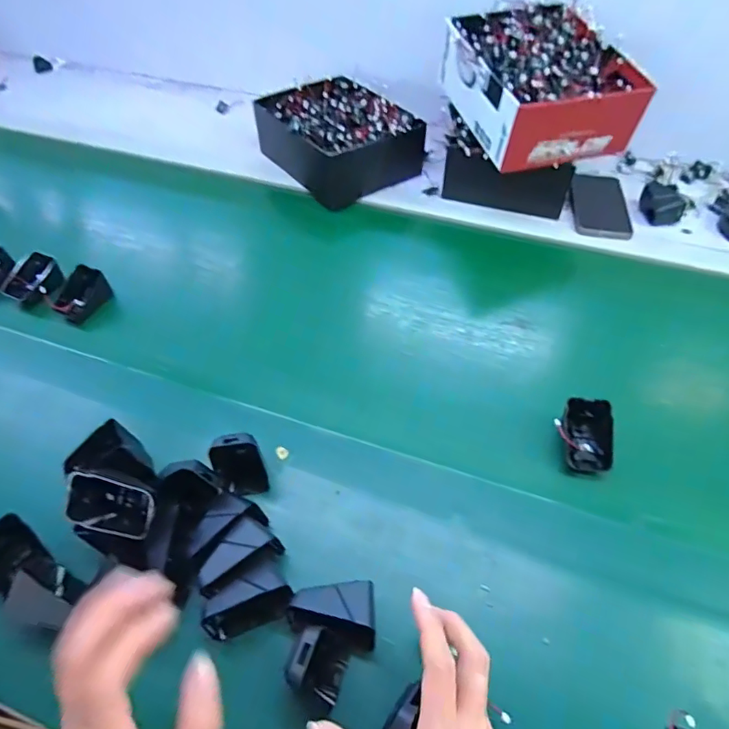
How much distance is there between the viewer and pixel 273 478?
473 millimetres

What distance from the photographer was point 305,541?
43.1 cm

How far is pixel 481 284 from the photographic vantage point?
0.945m

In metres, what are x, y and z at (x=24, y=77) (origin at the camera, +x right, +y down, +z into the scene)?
(-0.736, -0.622, 1.061)

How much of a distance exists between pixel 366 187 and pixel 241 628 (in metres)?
0.611

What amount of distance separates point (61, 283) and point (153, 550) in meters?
0.404

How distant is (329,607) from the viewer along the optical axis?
36.7 centimetres

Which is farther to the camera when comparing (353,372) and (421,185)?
(353,372)

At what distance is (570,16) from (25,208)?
126.2cm

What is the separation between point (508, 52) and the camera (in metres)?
0.648

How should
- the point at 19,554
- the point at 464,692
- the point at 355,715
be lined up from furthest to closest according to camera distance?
the point at 19,554, the point at 355,715, the point at 464,692

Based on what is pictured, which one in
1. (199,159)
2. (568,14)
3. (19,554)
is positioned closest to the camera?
(19,554)

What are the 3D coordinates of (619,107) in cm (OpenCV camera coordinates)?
(31.7, -32.0, 61.0)

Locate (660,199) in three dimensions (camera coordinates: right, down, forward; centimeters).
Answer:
(42.9, -23.9, 71.0)

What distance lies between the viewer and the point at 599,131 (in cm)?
62.9

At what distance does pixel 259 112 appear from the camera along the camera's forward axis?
79.7 centimetres

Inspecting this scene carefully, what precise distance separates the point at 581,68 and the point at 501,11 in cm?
15.8

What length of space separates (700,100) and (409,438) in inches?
29.67

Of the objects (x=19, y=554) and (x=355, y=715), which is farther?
(x=19, y=554)

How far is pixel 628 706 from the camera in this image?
0.369m

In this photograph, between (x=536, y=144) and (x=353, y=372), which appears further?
(x=353, y=372)

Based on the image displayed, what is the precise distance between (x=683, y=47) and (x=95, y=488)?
3.392ft

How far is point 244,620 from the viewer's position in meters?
0.395
